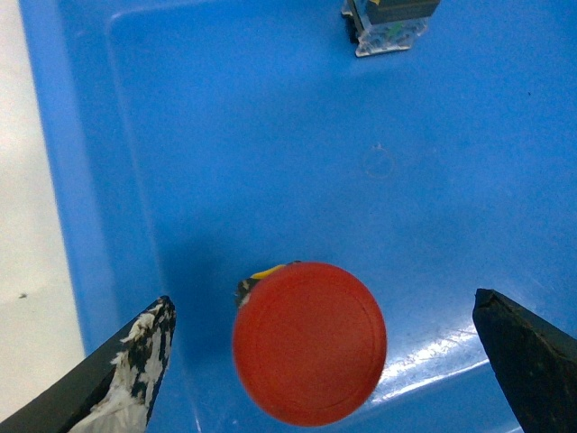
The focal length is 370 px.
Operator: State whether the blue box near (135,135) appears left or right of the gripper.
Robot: left
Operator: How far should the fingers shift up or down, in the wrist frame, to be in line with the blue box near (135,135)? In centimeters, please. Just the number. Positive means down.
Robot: -2.2
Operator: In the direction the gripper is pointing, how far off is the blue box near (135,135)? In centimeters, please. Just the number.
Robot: 8.7
